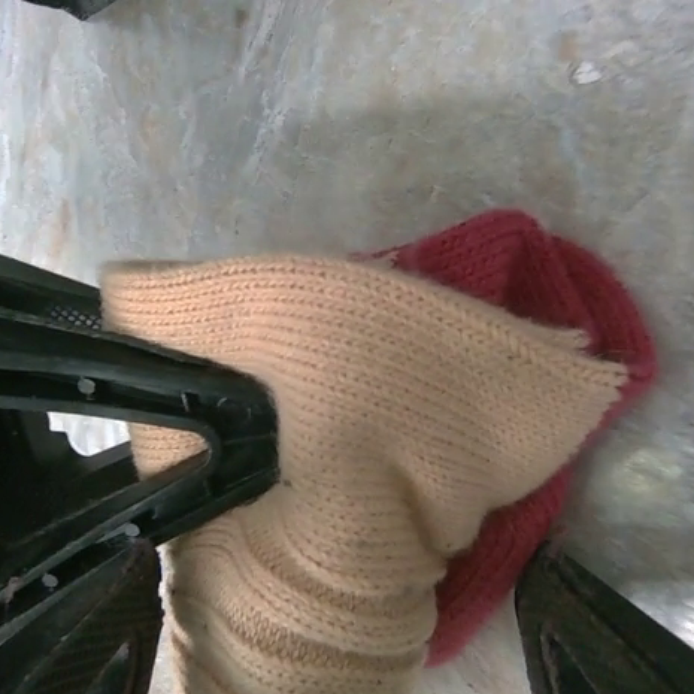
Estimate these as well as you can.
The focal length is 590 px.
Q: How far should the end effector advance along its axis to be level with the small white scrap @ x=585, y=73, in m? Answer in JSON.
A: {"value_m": 0.023}
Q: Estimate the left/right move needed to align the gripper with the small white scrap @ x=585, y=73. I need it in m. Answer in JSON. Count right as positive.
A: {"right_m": 0.035}
